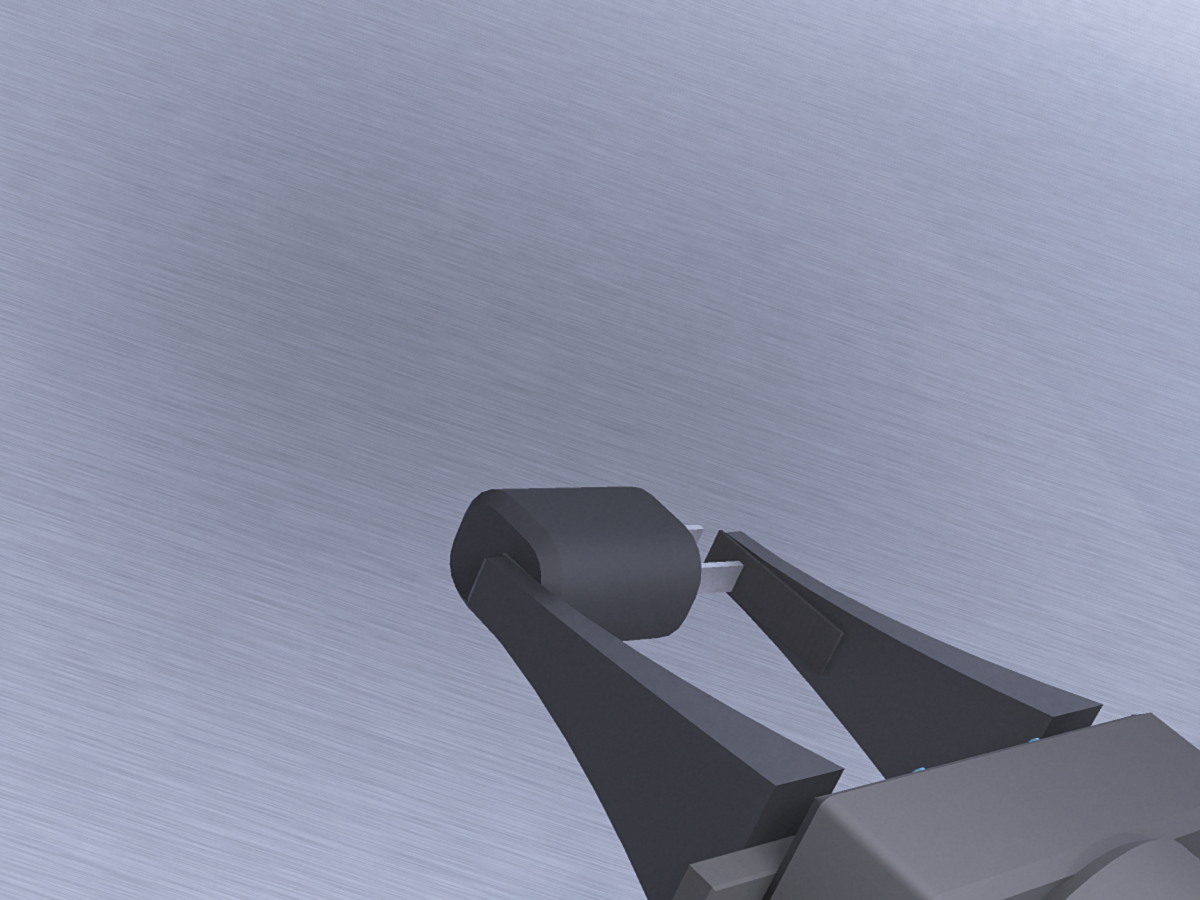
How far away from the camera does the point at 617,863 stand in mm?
871

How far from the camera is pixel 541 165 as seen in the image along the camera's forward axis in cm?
133.0

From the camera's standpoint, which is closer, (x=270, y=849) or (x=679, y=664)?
(x=270, y=849)

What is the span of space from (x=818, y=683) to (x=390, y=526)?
0.603 meters

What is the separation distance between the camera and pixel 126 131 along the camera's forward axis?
3.994ft

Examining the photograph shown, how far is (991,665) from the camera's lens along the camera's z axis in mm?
400

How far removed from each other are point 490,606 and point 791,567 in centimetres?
7.1

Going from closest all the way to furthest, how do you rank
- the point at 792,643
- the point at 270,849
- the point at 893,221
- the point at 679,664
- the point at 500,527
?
1. the point at 500,527
2. the point at 792,643
3. the point at 270,849
4. the point at 679,664
5. the point at 893,221

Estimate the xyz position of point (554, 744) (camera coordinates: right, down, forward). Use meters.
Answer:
(-0.019, 0.125, 0.916)

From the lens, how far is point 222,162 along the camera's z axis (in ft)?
4.006

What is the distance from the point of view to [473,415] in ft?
3.588

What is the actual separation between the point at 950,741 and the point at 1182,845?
0.168 ft

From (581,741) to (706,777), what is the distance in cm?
3.3

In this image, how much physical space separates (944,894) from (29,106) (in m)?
1.008

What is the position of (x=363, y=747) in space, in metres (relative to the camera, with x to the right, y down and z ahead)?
(-0.096, 0.121, 0.881)

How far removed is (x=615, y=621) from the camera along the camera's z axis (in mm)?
394

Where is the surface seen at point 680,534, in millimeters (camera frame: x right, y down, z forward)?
(15, 16, 404)

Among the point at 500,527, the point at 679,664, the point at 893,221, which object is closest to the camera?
the point at 500,527

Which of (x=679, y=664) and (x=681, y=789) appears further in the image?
(x=679, y=664)

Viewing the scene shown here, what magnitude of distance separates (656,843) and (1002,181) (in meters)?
1.224

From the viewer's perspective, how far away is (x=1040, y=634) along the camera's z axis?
3.561ft

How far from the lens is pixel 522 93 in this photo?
140.2cm

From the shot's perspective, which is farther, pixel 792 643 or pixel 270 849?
pixel 270 849
